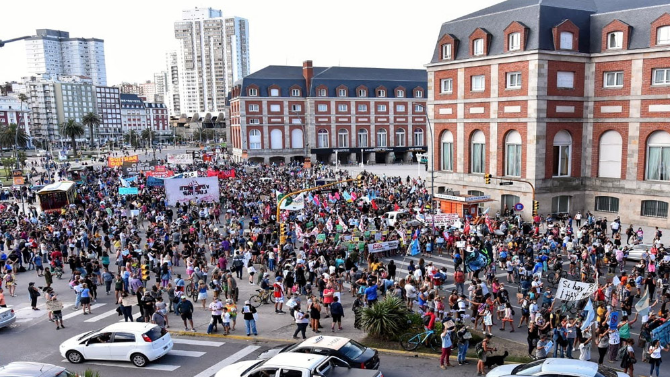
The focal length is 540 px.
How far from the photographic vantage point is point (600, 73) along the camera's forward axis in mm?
39926

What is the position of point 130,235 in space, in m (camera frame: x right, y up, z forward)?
(-12.42, -2.88, 33.00)

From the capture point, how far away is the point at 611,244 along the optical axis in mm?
28142

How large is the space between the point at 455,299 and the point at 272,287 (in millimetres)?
7944

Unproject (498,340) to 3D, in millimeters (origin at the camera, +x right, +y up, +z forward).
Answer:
(5445, -5055, 18148)

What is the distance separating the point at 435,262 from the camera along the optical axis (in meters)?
29.0

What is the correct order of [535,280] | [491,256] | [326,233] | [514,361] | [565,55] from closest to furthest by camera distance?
1. [514,361]
2. [535,280]
3. [491,256]
4. [326,233]
5. [565,55]

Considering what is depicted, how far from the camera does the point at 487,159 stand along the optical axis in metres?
43.5

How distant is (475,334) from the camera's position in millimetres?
18302

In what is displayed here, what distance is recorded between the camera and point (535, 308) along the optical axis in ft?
58.3

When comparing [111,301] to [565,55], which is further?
[565,55]

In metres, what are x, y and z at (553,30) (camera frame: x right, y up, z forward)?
(15.63, 11.28, 38.94)

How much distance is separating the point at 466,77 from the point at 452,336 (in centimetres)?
3112

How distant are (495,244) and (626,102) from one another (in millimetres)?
17003

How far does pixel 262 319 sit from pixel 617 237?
1989 cm

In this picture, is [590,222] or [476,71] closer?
[590,222]

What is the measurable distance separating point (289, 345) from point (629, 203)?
32.3 meters

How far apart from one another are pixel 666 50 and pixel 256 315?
32799 millimetres

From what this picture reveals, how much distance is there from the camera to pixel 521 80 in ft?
131

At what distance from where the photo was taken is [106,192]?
185 ft

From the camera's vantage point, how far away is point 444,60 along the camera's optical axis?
45266mm

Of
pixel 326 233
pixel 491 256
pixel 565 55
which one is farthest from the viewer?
pixel 565 55
